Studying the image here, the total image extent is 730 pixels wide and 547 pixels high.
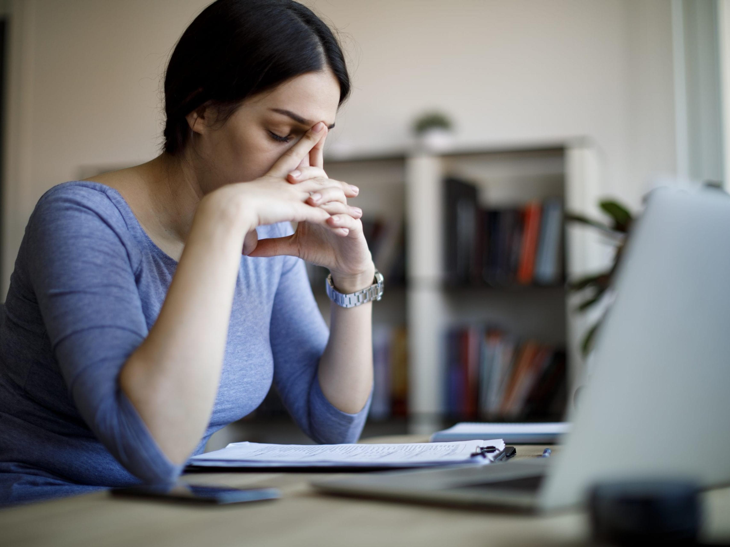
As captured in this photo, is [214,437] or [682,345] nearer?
[682,345]

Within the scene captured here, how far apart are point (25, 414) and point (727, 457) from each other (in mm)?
838

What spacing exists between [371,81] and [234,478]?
2545 millimetres

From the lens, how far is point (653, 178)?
8.82ft

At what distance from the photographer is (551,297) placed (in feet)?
9.18

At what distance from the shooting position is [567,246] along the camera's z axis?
255 centimetres

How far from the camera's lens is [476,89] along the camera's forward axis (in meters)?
2.97

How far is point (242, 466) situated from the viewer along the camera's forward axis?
0.79 meters

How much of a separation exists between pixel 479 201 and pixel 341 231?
1.84 m

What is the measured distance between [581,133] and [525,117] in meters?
0.23

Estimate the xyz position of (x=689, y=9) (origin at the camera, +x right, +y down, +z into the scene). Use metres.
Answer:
(1.19, -0.97, 2.69)

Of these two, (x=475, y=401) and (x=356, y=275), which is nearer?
(x=356, y=275)

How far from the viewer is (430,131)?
2.80 metres

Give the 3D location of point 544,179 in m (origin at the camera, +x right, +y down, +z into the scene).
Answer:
(0.70, -0.37, 2.86)

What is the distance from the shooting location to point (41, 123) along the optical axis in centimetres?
355

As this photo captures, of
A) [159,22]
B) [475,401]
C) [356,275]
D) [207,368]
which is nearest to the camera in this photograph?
[207,368]

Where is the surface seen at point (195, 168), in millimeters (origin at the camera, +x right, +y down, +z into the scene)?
(-279, -173, 1200)

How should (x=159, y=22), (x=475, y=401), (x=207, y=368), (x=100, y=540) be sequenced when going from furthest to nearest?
(x=159, y=22)
(x=475, y=401)
(x=207, y=368)
(x=100, y=540)

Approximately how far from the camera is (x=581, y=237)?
2.54m

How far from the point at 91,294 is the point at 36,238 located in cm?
15

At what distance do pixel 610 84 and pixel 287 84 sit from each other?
2.04 m

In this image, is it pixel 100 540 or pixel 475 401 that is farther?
pixel 475 401

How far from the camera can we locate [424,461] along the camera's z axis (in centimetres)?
72
